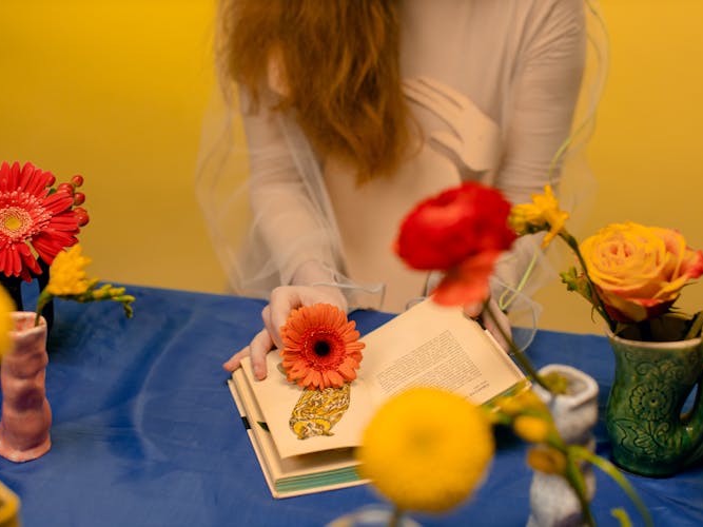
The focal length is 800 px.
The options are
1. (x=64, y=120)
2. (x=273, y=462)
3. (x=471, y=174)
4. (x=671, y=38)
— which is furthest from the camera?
(x=64, y=120)

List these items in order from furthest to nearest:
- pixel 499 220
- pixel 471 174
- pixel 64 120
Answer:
pixel 64 120 > pixel 471 174 > pixel 499 220

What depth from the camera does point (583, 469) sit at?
22.7 inches

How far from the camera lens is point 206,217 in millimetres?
1439

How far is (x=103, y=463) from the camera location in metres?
0.78

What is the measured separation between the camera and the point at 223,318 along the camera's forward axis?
1.10 meters

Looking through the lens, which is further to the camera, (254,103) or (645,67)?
(645,67)

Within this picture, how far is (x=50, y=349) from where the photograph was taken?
1.01 metres

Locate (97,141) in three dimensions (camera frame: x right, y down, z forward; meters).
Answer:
(-0.74, -0.35, 2.31)

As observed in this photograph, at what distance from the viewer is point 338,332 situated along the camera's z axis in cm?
87

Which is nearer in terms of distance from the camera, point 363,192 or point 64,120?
point 363,192

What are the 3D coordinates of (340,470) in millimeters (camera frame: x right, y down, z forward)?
(-10, 194, 749)

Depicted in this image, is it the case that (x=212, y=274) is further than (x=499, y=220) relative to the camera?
Yes

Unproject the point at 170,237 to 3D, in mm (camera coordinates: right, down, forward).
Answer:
(-536, -76, 2360)

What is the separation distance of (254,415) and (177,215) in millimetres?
1587

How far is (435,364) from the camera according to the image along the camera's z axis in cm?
85

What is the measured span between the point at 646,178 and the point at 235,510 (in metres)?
1.62

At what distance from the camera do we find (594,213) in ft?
6.76

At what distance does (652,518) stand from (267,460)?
35 centimetres

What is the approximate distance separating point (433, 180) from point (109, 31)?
1.38m

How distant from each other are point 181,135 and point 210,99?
97cm

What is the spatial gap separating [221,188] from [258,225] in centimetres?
16

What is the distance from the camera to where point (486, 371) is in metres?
0.82
